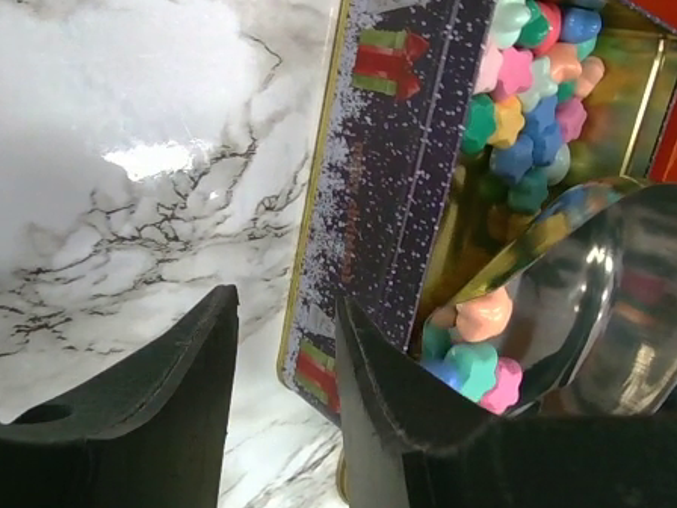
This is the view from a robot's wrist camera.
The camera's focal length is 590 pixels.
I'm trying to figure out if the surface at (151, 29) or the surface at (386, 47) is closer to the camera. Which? the surface at (151, 29)
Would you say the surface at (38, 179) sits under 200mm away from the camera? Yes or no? yes
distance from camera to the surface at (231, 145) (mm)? 181mm
